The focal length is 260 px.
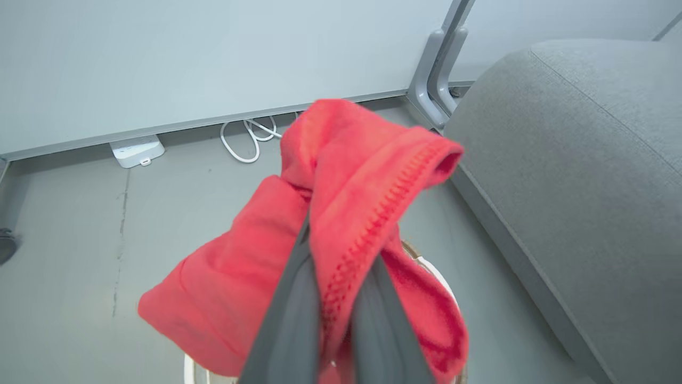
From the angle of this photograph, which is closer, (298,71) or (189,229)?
(189,229)

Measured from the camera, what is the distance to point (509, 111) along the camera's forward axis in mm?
409

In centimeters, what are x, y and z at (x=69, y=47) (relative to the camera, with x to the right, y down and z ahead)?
(-41.6, -21.2, 37.2)

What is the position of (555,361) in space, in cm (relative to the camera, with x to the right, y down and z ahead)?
(38.8, 31.6, 43.8)

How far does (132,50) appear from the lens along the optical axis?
1.349ft

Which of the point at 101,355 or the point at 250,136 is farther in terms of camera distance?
the point at 250,136

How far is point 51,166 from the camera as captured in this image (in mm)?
537

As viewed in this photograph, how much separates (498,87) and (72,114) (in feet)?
2.484

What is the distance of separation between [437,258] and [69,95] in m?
0.743

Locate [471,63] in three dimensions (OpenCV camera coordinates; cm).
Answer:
(38.7, -35.7, 75.0)

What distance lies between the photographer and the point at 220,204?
1.772 feet

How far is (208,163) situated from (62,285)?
0.332 meters

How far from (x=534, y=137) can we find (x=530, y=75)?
98 mm

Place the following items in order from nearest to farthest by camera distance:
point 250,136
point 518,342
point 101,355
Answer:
point 101,355, point 518,342, point 250,136

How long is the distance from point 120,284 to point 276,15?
1.770 ft

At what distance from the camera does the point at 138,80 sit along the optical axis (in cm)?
45.1

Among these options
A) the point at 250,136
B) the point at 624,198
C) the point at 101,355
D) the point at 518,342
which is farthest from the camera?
the point at 250,136

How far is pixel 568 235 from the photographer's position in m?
0.350

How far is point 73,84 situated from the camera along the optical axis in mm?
413

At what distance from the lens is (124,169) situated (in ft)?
1.826

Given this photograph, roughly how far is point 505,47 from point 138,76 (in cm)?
92.2

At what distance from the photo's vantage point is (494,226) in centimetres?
48.7
